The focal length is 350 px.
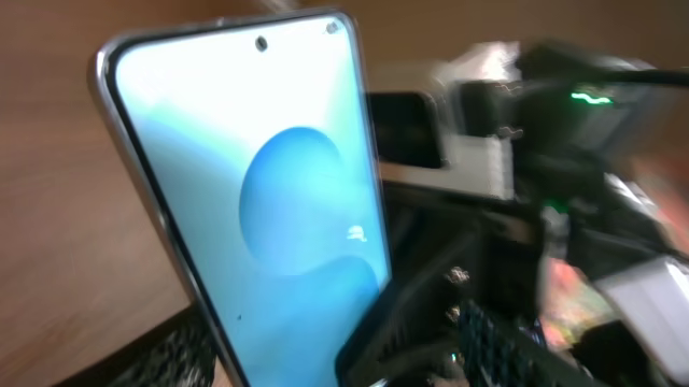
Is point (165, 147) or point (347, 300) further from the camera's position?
point (347, 300)

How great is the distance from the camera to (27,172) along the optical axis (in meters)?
0.229

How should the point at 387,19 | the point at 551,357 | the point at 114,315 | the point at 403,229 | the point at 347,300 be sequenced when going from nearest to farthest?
the point at 551,357, the point at 347,300, the point at 403,229, the point at 114,315, the point at 387,19

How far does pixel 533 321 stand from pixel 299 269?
0.117 m

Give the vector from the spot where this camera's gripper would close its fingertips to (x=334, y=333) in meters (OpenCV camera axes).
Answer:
(-0.003, 0.012, 0.019)

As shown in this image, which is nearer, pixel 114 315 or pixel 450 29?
pixel 114 315

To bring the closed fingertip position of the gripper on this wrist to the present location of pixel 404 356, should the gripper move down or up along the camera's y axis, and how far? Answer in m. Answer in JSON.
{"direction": "down", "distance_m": 0.025}

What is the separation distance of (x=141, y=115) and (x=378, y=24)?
87.4 cm

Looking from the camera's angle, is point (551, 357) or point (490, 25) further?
point (490, 25)

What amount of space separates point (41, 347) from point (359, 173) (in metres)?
0.244

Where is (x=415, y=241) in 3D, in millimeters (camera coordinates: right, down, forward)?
(28, 19, 140)

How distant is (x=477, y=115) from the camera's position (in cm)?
13.6

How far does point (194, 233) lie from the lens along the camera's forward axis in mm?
77

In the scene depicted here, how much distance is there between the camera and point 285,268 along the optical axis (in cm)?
9.7

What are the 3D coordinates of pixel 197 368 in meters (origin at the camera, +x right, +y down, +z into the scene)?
(-0.038, 0.044, 0.088)

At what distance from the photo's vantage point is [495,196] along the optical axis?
6.00 inches

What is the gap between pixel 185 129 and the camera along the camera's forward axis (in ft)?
0.239

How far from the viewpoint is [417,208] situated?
0.156 metres

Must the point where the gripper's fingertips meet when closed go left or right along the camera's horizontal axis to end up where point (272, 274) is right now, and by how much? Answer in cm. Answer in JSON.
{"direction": "left", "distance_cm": 1.9}

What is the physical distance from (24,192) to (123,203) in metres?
0.068

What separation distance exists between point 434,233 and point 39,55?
30.6 cm

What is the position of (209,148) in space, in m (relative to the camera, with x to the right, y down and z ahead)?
(-0.030, -0.010, 0.077)

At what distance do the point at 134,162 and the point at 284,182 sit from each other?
0.036 m

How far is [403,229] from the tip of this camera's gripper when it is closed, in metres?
0.061

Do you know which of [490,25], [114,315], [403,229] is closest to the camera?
[403,229]

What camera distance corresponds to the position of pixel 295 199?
0.315ft

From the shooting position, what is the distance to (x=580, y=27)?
0.738m
